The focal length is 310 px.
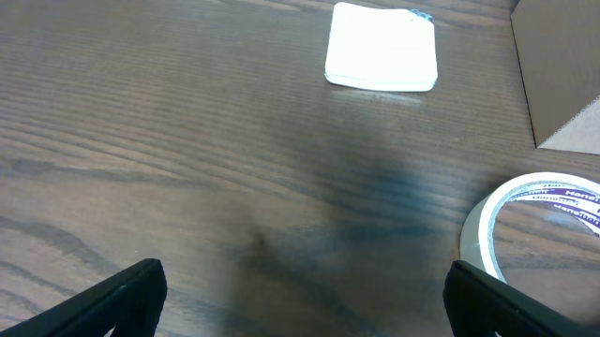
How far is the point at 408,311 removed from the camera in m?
0.158

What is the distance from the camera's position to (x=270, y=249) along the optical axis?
17.6cm

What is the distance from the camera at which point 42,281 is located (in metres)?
0.175

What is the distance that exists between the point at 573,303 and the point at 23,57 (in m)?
0.430

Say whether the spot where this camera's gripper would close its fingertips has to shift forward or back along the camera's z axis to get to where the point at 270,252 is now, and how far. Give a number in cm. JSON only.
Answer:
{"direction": "forward", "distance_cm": 8.1}

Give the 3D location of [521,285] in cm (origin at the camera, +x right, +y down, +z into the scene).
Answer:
(11.7, 6.2, 16.0)

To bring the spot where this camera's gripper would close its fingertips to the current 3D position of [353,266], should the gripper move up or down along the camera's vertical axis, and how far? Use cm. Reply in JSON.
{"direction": "down", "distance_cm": 2.1}

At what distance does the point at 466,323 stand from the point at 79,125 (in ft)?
0.873

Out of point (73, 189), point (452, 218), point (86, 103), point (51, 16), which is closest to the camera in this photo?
point (452, 218)

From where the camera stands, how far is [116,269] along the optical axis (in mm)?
175

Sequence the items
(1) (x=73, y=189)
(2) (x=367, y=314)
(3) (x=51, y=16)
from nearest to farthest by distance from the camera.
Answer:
1. (2) (x=367, y=314)
2. (1) (x=73, y=189)
3. (3) (x=51, y=16)

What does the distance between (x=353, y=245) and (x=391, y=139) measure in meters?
0.077

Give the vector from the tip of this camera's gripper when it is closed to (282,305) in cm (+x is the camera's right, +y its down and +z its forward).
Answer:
(-1.0, 3.9, 6.7)

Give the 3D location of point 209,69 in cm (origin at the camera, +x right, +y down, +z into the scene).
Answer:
(-7.5, -8.0, 24.4)

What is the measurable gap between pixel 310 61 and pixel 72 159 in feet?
0.618

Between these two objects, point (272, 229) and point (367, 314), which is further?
point (272, 229)

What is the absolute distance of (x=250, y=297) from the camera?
0.542 feet

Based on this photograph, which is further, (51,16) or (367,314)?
(51,16)

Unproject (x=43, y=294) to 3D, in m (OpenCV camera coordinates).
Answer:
(-0.147, 0.071, 0.171)

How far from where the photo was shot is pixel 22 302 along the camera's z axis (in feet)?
0.556

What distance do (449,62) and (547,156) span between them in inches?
3.80

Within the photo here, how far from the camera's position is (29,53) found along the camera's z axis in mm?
265

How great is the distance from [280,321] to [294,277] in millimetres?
23

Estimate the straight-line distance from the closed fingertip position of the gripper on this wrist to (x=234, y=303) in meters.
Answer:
0.087

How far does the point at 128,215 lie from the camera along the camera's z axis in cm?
19.0

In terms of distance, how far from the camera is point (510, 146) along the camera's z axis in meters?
0.199
